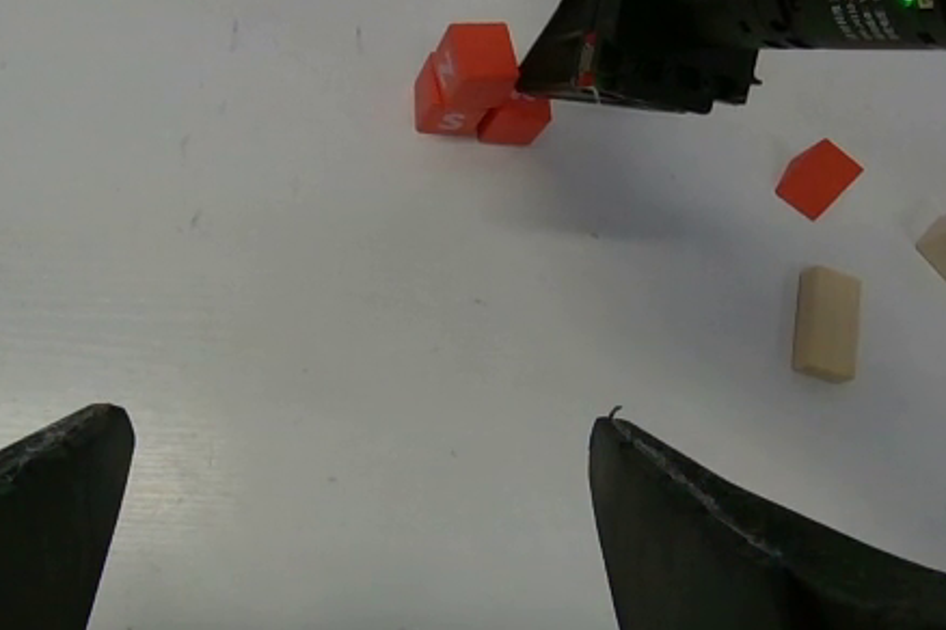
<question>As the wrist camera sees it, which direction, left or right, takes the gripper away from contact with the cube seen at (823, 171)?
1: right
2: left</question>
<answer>2</answer>
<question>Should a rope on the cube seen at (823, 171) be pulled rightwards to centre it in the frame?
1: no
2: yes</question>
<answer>1</answer>
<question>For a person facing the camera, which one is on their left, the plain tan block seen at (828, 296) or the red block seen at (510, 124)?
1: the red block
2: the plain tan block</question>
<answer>2</answer>
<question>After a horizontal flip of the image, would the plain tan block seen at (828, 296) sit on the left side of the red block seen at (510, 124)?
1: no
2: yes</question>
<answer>2</answer>
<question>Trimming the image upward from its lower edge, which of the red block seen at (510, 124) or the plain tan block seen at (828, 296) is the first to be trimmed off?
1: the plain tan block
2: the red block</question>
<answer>1</answer>
